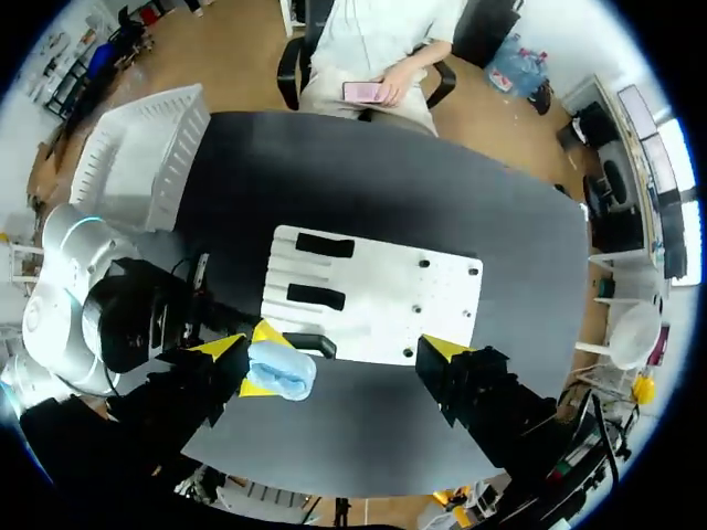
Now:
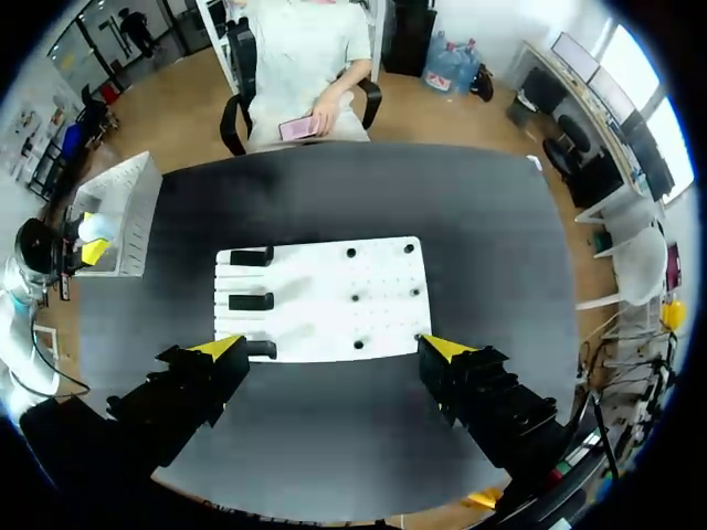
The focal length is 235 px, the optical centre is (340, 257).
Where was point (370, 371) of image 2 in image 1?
[409, 376]
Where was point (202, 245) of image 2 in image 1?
[253, 212]
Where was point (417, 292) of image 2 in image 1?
[469, 314]
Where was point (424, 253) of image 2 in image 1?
[483, 278]
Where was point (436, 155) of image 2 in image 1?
[513, 181]
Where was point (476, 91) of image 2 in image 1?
[533, 101]
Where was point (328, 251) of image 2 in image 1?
[403, 256]
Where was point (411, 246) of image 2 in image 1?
[476, 270]
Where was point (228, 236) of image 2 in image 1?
[286, 208]
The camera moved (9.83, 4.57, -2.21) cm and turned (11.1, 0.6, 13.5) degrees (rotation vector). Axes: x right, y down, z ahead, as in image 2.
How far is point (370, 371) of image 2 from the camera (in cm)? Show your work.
Match in image 1: (409, 376)
Lens distortion: too large to triangulate
Depth ≈ 28.0 cm
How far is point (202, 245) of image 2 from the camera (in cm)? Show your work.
Match in image 1: (253, 212)
Lens distortion: too large to triangulate
Depth ≈ 32.9 cm
